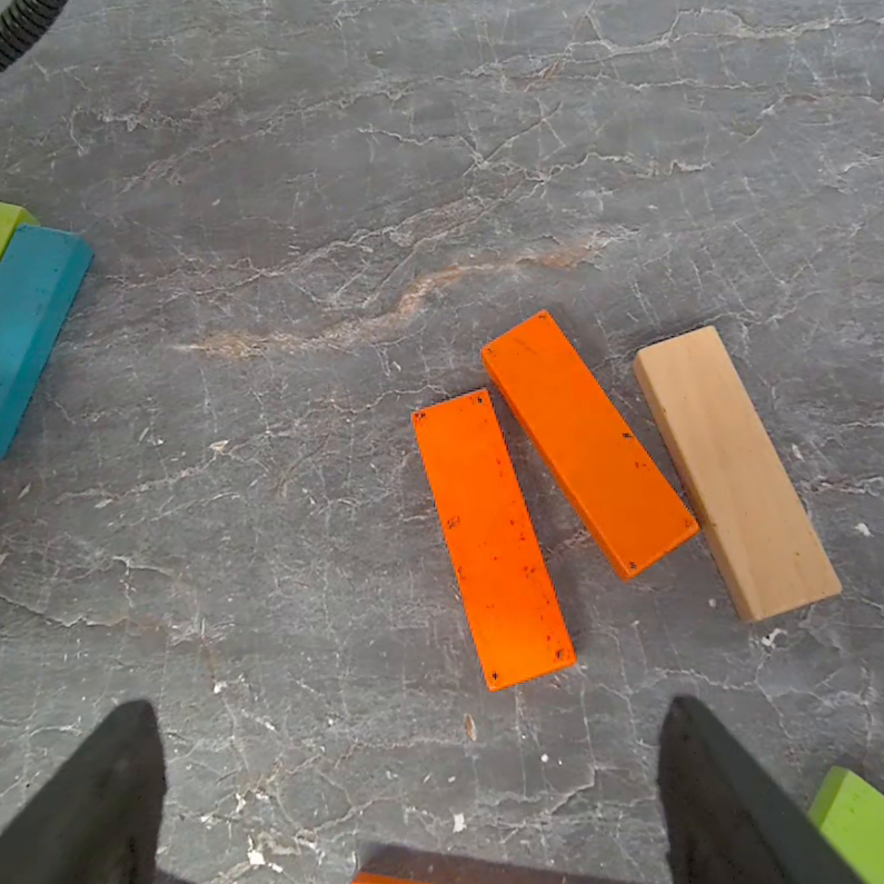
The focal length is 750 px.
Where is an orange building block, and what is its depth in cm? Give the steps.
Position in the image: (514, 613)
Edge pixels: (450, 552), (533, 526)
Size in the image = sqrt((533 - 450)^2 + (552 - 526)^2) = 87 px
Real size ≈ 2.9 cm
Depth = focal length * real size / size in the image = 750 * 2.9 / 87 = 25.0 cm
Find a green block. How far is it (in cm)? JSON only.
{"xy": [870, 831], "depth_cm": 21.0}
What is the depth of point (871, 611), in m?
0.243
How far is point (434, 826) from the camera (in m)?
0.233
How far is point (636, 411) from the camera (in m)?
0.277
